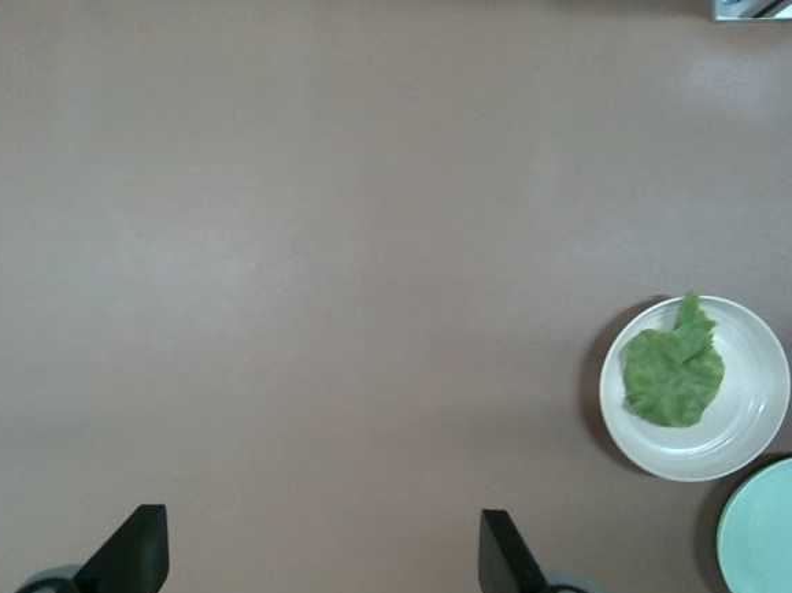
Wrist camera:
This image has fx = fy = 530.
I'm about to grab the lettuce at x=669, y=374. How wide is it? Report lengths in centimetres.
10.9

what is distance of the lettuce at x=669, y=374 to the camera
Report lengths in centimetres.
56.5

